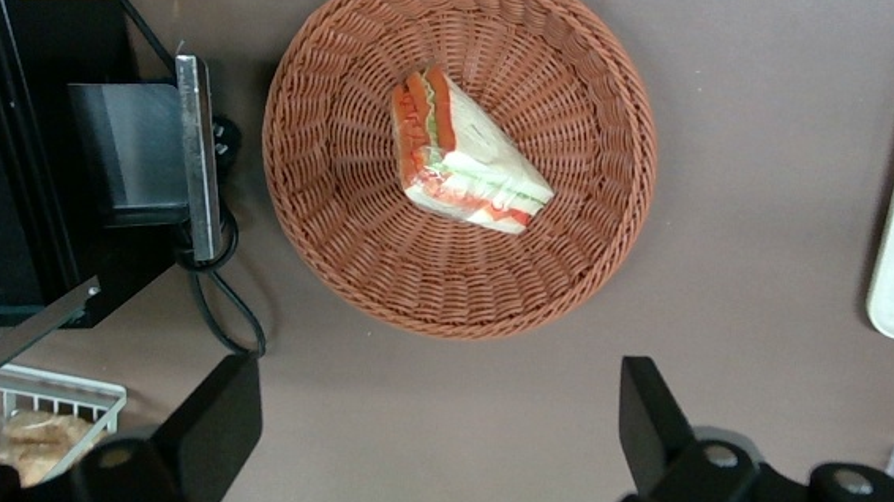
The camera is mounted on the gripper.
* **round basket (x, y):** <321, 51>
* **pixel of the sandwich:** <462, 155>
